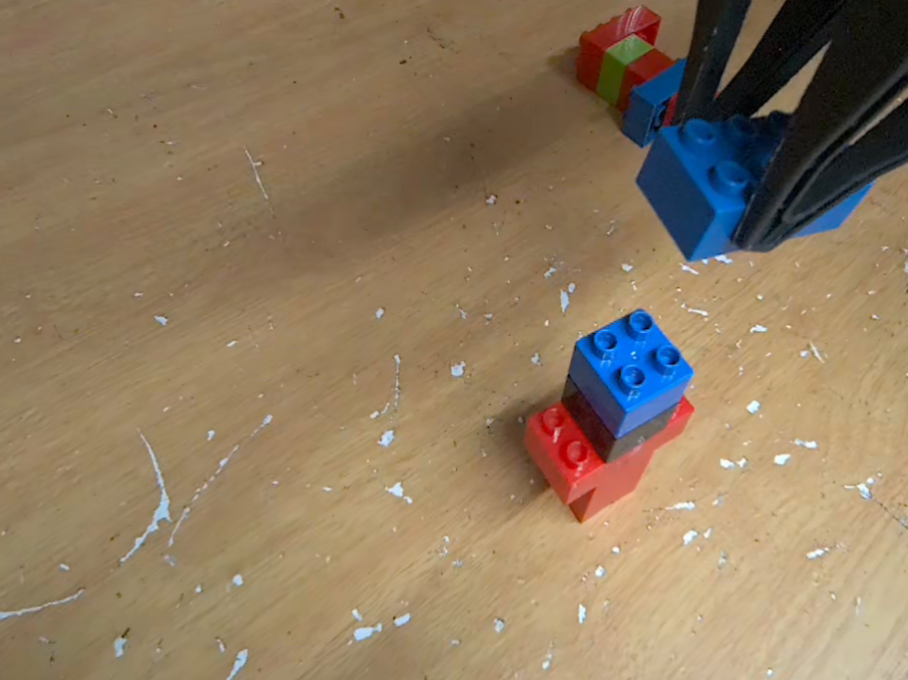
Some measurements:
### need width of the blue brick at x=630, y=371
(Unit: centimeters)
3.5

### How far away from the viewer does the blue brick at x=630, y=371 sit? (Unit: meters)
0.234

